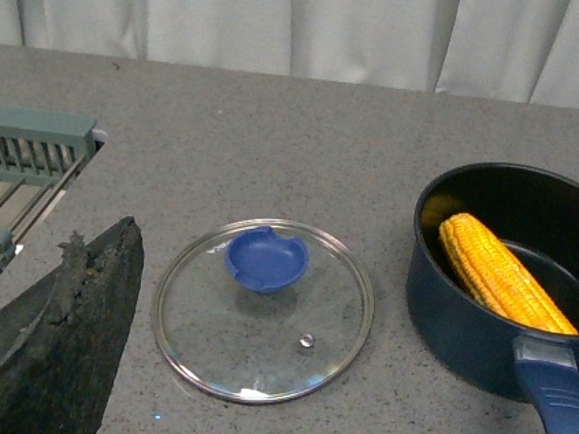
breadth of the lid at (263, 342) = 16.8cm
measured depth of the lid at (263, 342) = 39.2cm
